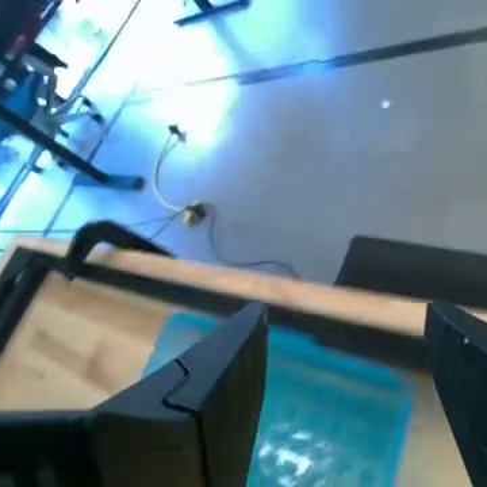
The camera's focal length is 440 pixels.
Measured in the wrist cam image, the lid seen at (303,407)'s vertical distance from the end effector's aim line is 5.9 inches down.
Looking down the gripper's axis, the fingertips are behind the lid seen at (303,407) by 5.6 inches.
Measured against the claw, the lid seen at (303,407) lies left.
